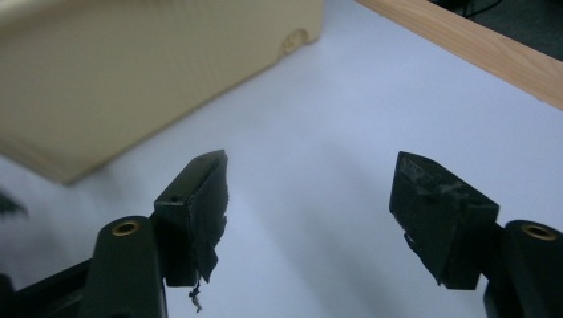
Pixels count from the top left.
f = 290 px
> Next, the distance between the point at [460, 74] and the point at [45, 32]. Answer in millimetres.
360 millimeters.
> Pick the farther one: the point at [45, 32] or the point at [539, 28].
The point at [539, 28].
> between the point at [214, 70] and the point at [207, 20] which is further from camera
The point at [214, 70].
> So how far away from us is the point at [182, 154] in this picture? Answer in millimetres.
283 millimeters.
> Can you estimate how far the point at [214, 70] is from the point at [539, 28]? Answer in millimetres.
1696 millimeters.
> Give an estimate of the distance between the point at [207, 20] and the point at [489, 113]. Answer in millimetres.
275 millimeters.
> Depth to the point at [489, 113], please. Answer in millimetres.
276 millimeters.
